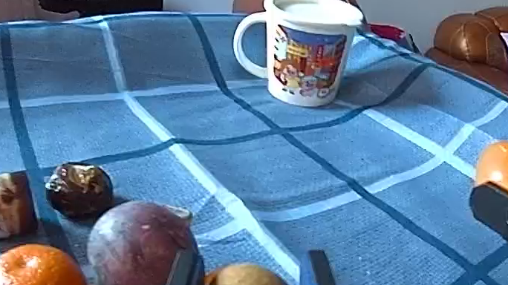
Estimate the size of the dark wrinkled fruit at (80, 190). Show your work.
True size ≈ 3.4 cm
Opposite edges: (80, 163), (80, 222)
Size in the image = 222 - 163 = 59 px
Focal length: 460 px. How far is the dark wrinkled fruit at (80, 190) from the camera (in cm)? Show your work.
Depth = focal length × true size / size in the image = 460 × 3.4 / 59 = 26.5 cm
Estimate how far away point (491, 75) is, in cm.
207.1
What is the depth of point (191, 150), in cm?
32.8
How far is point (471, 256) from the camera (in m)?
0.261
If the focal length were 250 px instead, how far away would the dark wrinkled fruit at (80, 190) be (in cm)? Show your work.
Depth = focal length × true size / size in the image = 250 × 3.4 / 59 = 14.4 cm
